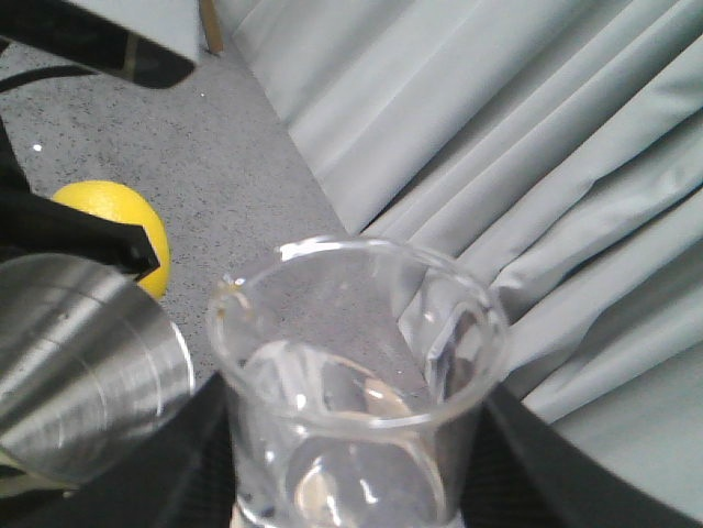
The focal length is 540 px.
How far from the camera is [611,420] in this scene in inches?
20.45

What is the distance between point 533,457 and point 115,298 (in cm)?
9.1

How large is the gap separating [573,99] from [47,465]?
516 millimetres

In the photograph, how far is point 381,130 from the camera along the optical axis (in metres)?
0.651

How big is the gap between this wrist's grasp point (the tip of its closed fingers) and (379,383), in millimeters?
24

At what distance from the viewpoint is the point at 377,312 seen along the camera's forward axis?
0.448 feet

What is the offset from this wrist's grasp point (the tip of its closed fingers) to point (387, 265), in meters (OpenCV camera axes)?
(0.007, -0.029, 0.015)

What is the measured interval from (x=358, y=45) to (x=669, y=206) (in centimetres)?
42.2

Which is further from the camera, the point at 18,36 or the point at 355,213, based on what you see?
the point at 355,213

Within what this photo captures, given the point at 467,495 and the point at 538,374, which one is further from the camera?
the point at 538,374

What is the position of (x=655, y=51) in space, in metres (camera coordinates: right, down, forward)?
(0.265, -0.177, 0.479)

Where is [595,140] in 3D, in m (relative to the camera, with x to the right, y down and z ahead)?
(0.223, -0.104, 0.502)

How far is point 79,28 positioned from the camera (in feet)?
0.407

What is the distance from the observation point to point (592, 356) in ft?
1.690

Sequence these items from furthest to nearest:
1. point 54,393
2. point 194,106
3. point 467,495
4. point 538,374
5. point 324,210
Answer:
1. point 324,210
2. point 194,106
3. point 538,374
4. point 54,393
5. point 467,495

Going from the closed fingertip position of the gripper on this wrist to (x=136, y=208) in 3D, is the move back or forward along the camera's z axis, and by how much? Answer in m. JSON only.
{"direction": "forward", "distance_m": 0.181}

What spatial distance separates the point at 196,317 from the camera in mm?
397

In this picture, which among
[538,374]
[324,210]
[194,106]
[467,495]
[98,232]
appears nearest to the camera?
[467,495]

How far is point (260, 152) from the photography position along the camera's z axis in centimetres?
64.3

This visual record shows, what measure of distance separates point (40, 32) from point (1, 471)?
0.095 m

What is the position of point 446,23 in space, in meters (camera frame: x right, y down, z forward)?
(0.106, -0.265, 0.628)

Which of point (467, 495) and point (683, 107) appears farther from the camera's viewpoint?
point (683, 107)

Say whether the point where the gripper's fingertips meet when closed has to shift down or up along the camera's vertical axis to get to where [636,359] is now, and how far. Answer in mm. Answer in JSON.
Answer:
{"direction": "down", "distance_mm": 62}

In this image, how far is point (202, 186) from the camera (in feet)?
1.674

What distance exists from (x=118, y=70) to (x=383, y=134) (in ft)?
1.736

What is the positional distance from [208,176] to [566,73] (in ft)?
1.186

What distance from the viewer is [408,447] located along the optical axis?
91mm
